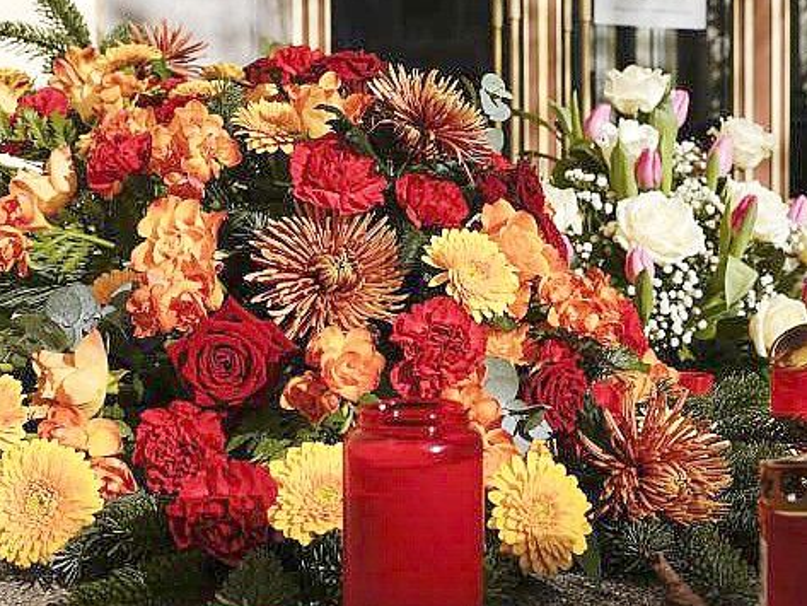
Which of the spot at pixel (304, 528) and the funeral flower arrangement at (702, 229) is the camera farther from?

The funeral flower arrangement at (702, 229), by depth.

Camera distance of the yellow gerbera daisy at (538, 512) in m?

I'd estimate 1.17 m.

the depth at the spot at pixel (461, 12) in m?

I'd estimate 4.45 m.

How far away from the viewer does the spot at pixel (422, 5) sit in m?

About 4.41 m.

How far are the yellow gerbera daisy at (538, 512) and the funeral flower arrangement at (702, 229) from each other in m?

About 0.77 m, straight-line.

Camera-to-spot at pixel (267, 181) range in m?

Somewhere near 1.34 m.

